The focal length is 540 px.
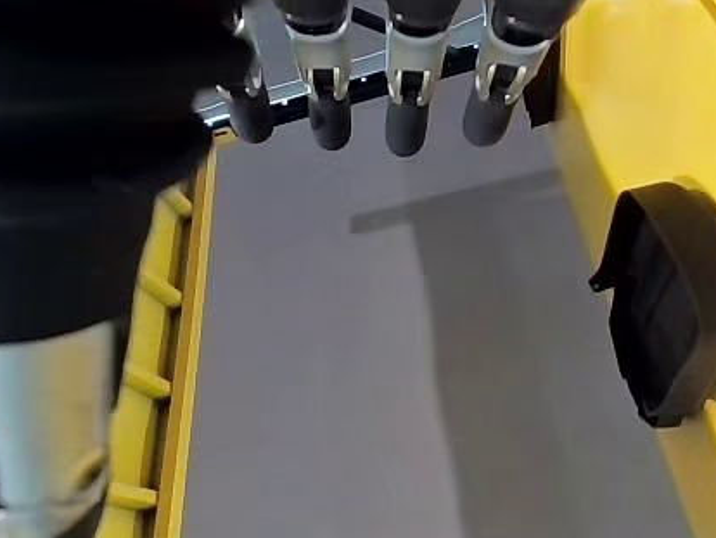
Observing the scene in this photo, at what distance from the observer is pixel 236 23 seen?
0.232ft

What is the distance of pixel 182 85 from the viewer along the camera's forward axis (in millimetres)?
66

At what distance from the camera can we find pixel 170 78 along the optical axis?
6.5cm

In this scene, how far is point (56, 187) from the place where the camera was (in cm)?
6.1

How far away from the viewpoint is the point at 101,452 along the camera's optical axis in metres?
0.090

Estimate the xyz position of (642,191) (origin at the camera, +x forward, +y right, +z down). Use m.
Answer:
(0.441, 0.226, -0.062)

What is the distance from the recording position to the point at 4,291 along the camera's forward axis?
0.215 feet

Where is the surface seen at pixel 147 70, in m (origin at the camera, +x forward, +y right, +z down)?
(0.062, -0.024, -0.023)

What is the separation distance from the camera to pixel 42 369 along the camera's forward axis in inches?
2.88

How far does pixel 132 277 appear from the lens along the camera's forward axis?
7.9 cm

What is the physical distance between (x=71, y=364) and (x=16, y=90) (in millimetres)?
38

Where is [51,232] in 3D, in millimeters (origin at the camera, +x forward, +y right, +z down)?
(64, -37, -4)

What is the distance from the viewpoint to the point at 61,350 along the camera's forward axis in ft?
0.242
